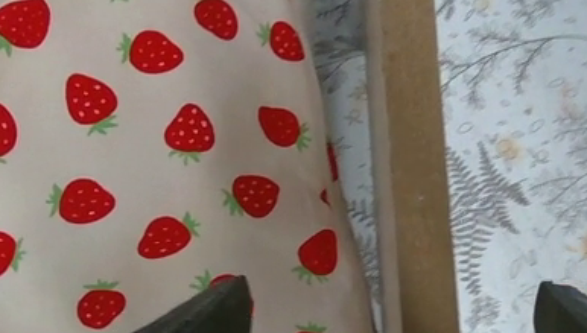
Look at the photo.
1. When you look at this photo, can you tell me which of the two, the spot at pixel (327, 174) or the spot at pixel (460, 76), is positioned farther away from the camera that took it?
the spot at pixel (460, 76)
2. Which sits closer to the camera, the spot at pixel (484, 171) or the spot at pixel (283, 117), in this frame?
the spot at pixel (283, 117)
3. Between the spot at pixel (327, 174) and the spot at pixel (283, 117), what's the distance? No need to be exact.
3 centimetres
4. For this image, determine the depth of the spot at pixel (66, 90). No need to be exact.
23 centimetres
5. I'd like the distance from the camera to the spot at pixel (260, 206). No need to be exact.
24 centimetres
